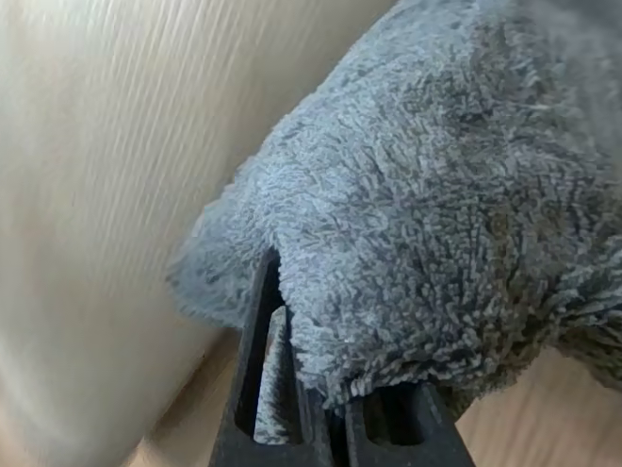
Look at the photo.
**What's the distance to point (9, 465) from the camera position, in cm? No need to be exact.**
About 63 centimetres

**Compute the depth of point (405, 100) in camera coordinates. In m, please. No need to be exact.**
About 0.11 metres

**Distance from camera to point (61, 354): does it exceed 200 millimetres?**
Yes

